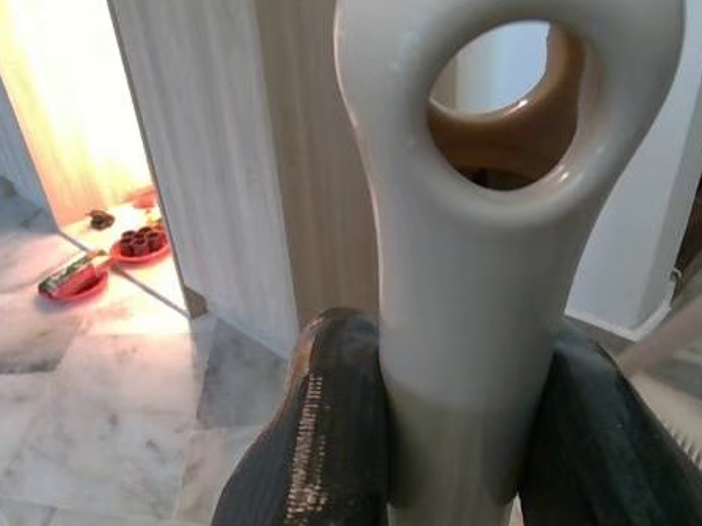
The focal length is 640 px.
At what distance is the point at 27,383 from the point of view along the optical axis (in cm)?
123.1

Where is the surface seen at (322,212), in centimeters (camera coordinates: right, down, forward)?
(-4.1, -7.8, 101.9)

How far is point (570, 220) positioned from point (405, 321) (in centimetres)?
2.0

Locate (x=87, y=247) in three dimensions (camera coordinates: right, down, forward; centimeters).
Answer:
(-64.3, -3.6, 164.1)

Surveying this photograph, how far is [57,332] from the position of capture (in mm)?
1360

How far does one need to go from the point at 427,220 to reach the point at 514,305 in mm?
13

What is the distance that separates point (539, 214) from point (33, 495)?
3.707ft

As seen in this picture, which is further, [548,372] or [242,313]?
[242,313]

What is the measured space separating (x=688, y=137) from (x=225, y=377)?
0.876 meters

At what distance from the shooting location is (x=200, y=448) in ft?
3.472

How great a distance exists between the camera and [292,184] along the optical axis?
0.954m

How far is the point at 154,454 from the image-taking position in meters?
1.056

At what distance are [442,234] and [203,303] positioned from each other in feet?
4.381

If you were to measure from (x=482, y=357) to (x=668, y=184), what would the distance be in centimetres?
100.9

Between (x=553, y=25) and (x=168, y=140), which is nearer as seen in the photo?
(x=553, y=25)

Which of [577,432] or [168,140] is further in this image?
[168,140]

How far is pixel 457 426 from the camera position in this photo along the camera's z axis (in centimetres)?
7.4

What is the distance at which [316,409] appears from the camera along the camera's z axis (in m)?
0.070

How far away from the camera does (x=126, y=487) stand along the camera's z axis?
3.295ft

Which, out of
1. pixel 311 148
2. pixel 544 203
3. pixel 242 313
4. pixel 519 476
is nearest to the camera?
pixel 544 203

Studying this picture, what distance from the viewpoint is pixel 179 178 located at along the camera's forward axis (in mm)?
1142

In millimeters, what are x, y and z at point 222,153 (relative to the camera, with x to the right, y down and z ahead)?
(-192, -166, 1010)

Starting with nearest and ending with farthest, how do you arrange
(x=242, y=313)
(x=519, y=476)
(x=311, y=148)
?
(x=519, y=476) → (x=311, y=148) → (x=242, y=313)
